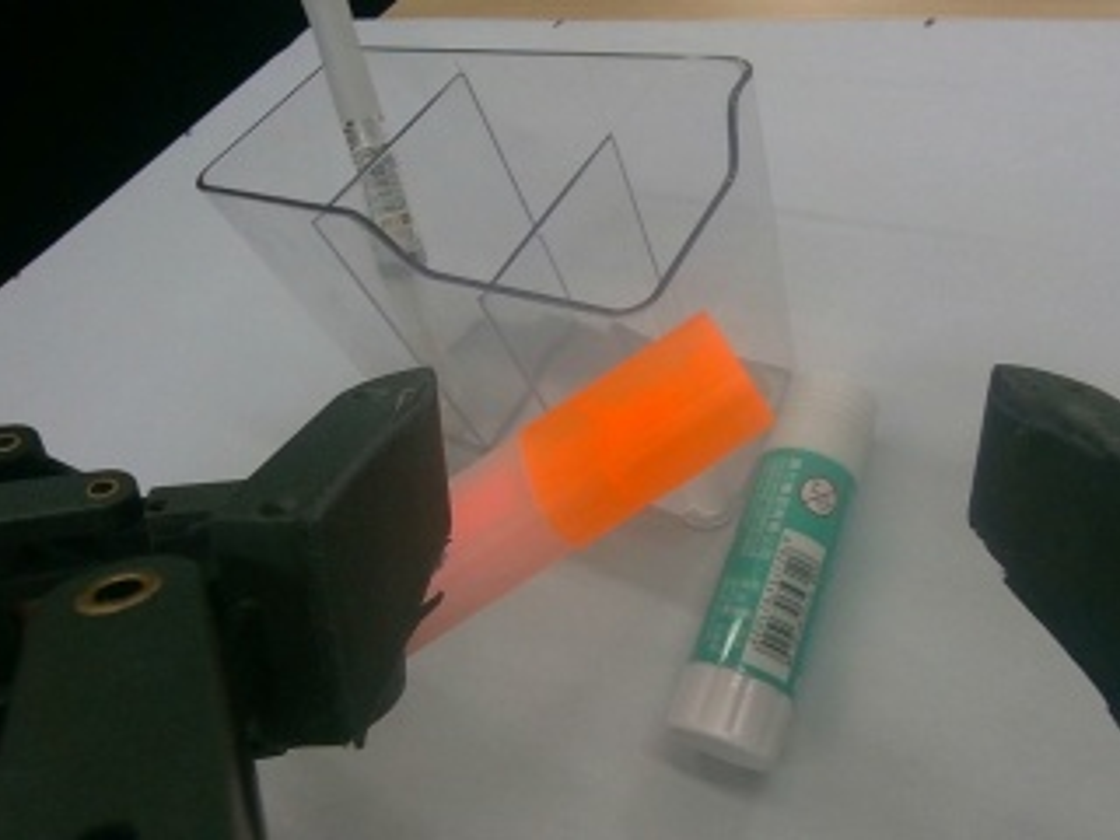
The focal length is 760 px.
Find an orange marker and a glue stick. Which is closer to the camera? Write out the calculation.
Orange marker: at (670, 411), depth ≈ 11.8 cm
Glue stick: at (743, 673), depth ≈ 15.8 cm
Depths: 11.8 < 15.8
Answer: orange marker
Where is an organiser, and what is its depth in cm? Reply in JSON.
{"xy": [628, 152], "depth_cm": 19.1}
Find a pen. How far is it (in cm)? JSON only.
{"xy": [355, 103], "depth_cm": 20.5}
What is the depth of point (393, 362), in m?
0.218
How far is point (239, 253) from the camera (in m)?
0.359
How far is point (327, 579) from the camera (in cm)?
6.7
